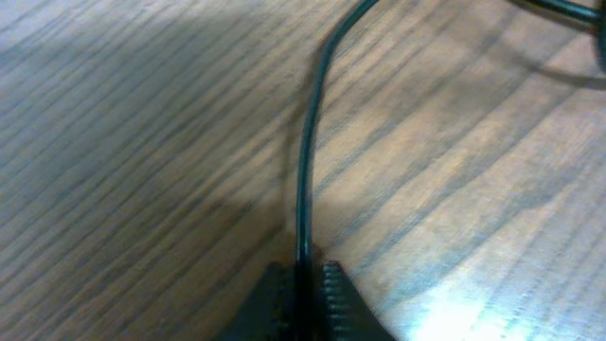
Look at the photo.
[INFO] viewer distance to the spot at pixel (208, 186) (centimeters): 11
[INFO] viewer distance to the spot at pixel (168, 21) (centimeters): 13
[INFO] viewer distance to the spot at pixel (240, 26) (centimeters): 13
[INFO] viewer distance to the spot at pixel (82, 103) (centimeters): 12
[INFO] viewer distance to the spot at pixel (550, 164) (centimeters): 11
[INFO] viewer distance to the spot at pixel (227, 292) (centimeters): 10
